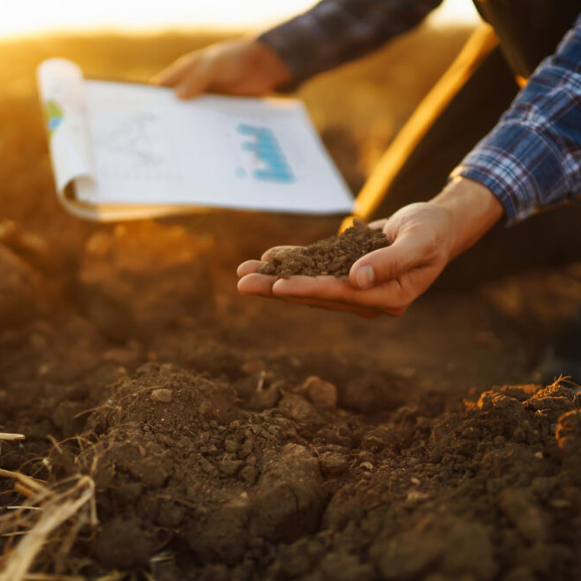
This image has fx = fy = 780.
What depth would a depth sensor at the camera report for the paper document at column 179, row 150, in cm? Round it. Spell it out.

Sixty-nine centimetres

